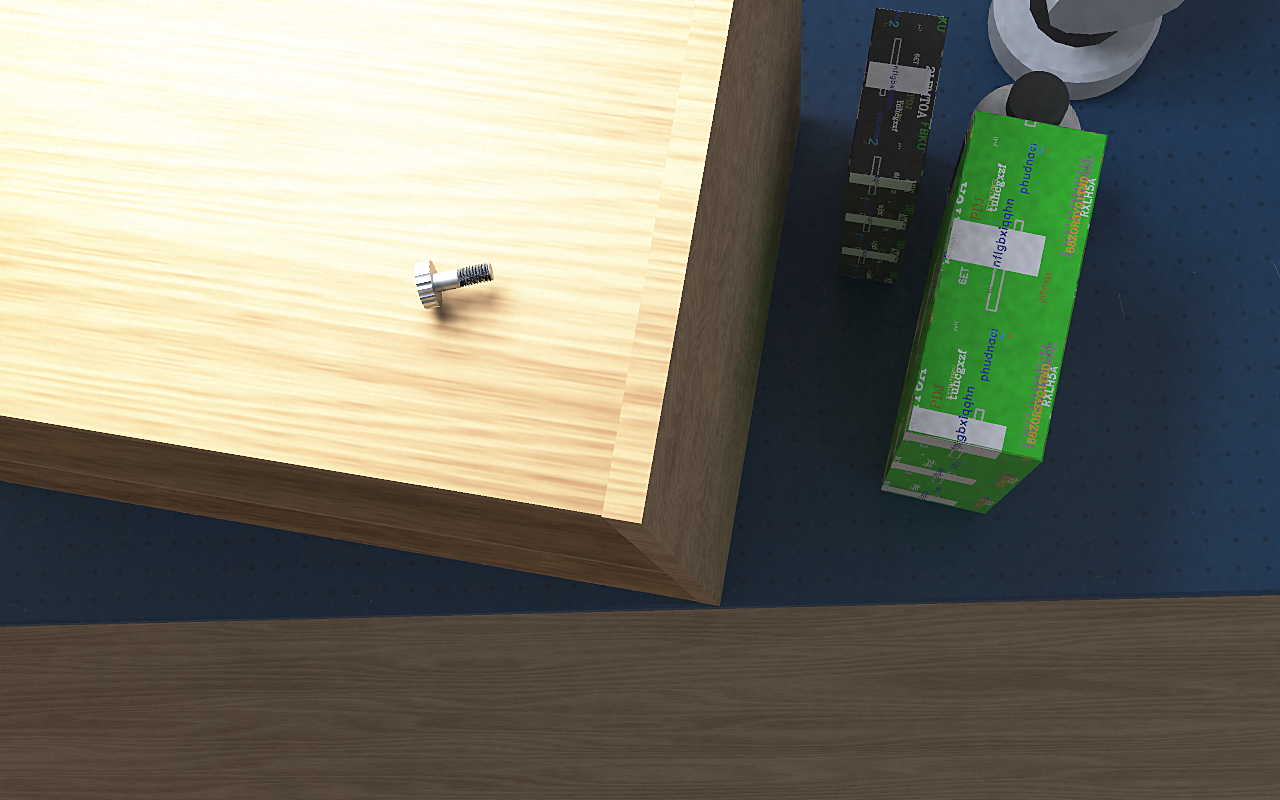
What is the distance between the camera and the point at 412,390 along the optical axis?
17.74 inches

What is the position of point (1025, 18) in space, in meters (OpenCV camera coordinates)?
(0.233, -0.231, 0.898)

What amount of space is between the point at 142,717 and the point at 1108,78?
1.236 metres

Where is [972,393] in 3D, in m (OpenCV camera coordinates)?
(0.153, -0.003, 0.682)

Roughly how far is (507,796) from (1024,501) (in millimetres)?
866

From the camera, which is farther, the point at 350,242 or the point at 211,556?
the point at 211,556

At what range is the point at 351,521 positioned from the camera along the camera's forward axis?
2.970 feet

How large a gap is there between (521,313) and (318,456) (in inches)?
2.96

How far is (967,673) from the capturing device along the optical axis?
5.084 feet

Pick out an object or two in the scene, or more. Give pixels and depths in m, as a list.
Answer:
- bolt [446,280]: 0.446 m

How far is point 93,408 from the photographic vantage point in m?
0.460

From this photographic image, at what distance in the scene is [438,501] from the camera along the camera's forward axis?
0.673 metres

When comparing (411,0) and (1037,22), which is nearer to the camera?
(411,0)

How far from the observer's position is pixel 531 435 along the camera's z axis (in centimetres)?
44.4

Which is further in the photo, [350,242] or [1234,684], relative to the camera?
[1234,684]

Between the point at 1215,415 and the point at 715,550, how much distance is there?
0.326 m

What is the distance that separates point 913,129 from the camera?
73.2 centimetres

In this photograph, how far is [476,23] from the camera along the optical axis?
18.56 inches
